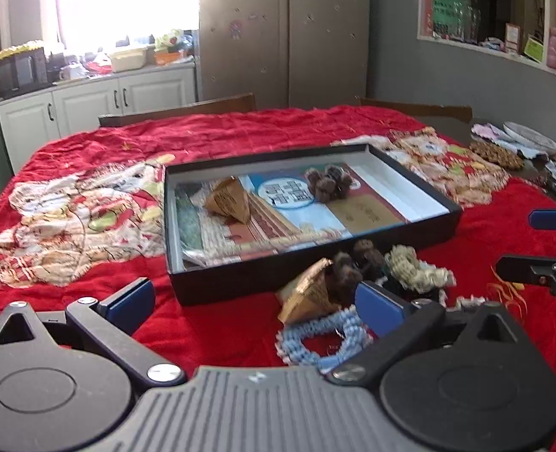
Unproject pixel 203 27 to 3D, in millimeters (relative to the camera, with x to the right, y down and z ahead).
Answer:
(-335, -916, 1229)

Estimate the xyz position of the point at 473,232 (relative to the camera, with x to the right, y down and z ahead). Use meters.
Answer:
(0.251, 0.012, 0.352)

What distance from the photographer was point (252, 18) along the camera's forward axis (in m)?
1.266

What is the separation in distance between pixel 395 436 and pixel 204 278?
0.720 ft

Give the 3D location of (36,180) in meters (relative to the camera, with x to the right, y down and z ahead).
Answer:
(-0.432, -0.075, 0.443)

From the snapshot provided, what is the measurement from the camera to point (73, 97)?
4.870 ft

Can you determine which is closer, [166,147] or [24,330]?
[24,330]

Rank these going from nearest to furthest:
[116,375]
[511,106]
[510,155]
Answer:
[116,375], [510,155], [511,106]

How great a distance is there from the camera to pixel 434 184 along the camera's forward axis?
1.471ft

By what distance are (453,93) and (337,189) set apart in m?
1.115

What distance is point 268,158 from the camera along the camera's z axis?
0.447 metres

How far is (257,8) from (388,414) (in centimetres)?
159.8

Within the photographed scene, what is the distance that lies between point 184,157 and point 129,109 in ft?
4.746

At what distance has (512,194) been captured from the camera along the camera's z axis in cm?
44.3

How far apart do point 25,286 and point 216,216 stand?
9.30 inches

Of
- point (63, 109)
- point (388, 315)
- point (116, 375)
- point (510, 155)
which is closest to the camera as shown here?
point (116, 375)

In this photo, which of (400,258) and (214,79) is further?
(214,79)

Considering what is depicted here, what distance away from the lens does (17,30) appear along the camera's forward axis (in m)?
1.335

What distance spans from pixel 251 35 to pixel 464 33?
3.297 ft

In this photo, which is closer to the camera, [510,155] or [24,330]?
[24,330]

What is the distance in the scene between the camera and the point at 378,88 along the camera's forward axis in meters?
1.592

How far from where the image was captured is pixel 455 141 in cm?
60.5

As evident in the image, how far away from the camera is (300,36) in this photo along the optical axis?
137.6 cm
